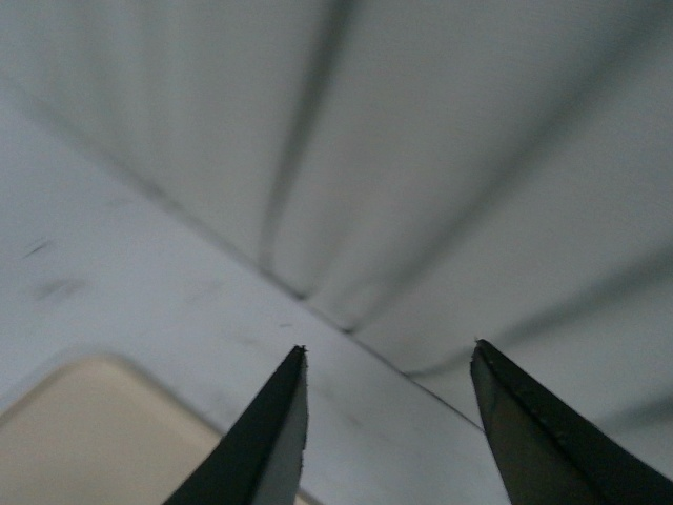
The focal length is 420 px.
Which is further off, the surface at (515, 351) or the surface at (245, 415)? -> The surface at (515, 351).
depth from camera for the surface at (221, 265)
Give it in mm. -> 418 mm.
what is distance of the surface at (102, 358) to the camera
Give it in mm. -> 337 mm.
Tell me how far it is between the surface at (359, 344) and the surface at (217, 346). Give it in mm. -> 132 mm.
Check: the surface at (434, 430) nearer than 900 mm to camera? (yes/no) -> Yes.
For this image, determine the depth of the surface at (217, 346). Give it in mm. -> 372 mm.
